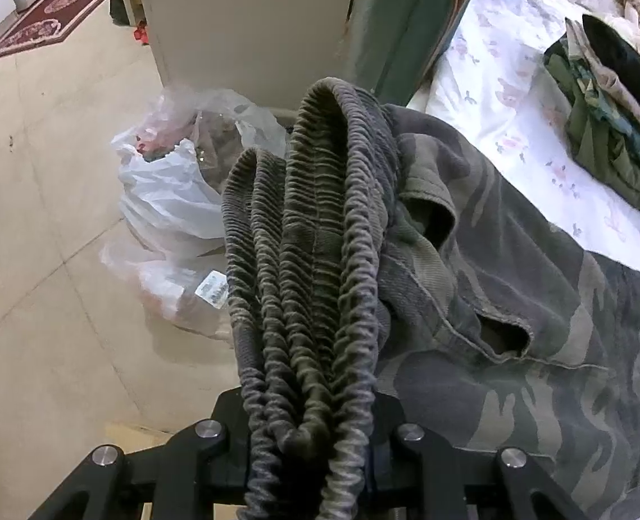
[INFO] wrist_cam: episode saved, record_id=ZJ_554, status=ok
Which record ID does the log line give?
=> ZJ_554
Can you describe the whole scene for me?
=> A black gripper is holding a grey camouflage garment by its bunched elastic waistband. To the right is a white floral sheet with a pile of dark and green clothes on it. Plastic bags sit on the beige tiled floor to the left, and part of a red patterned rug shows in the top corner.
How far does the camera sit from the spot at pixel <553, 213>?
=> Close to 10.9 inches.
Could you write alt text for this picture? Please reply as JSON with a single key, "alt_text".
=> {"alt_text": "A black gripper holds the gathered elastic waistband of a camouflage garment beside a bed with a floral sheet, with plastic bags on the tiled floor."}
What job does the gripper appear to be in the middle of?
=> Handling clothes, perhaps folding them
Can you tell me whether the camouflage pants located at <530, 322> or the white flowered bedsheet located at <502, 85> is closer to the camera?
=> The camouflage pants, I think.
